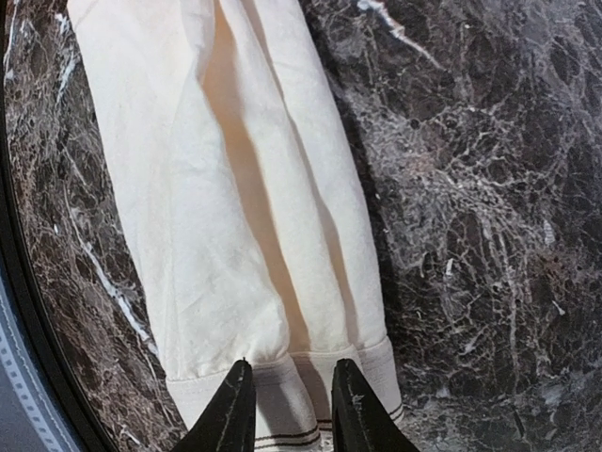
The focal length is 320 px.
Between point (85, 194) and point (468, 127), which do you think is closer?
point (468, 127)

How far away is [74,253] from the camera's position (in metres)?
0.146

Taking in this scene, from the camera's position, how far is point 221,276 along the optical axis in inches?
3.68

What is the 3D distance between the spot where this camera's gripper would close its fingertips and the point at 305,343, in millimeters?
16

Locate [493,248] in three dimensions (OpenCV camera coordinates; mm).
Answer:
(69, 7, 95)

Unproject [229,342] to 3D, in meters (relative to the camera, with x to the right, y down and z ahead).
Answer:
(-0.019, 0.036, 0.094)

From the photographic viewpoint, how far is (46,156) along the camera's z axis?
0.489 feet

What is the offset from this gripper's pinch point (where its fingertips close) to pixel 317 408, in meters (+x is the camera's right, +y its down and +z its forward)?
(0.008, 0.009, 0.003)

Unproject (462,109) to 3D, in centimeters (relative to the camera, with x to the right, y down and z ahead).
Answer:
(5.8, -4.0, 9.4)

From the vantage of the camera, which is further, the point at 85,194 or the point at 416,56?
the point at 85,194

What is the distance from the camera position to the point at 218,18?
9.2cm

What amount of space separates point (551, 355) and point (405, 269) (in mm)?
73

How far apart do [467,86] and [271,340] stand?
4.17 inches

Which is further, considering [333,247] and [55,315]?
[55,315]

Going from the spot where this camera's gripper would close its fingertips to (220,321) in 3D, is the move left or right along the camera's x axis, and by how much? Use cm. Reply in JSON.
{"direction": "left", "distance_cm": 2.2}

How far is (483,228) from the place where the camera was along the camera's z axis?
3.77 inches

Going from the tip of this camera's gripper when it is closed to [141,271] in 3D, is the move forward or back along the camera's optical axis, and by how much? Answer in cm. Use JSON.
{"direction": "forward", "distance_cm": 2.8}

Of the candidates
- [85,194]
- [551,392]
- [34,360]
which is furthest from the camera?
[34,360]

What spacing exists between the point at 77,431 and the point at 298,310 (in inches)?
8.61

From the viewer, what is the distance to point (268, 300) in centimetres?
9.3

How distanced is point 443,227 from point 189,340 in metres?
0.091

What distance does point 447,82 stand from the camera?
0.311ft

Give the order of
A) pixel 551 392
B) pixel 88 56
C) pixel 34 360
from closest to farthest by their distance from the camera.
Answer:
pixel 551 392, pixel 88 56, pixel 34 360

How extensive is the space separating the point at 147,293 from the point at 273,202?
6.4cm

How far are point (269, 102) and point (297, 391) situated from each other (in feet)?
0.296

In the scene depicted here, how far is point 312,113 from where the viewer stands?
93 millimetres

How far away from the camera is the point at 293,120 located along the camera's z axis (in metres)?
0.093
